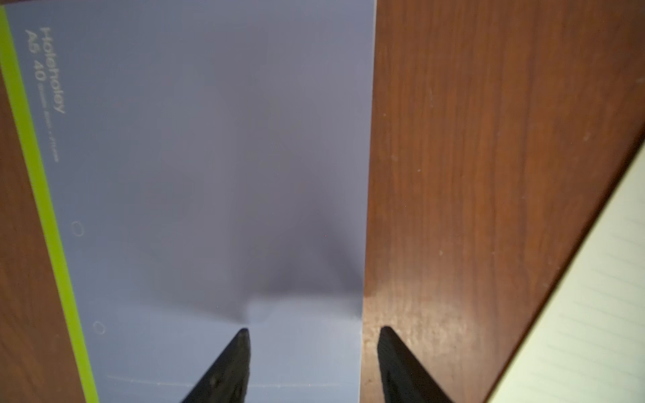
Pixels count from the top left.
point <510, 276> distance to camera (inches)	4.3
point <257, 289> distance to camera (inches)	4.6
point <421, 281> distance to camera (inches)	4.4
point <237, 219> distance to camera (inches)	4.3
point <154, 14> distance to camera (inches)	3.6
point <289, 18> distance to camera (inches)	3.6
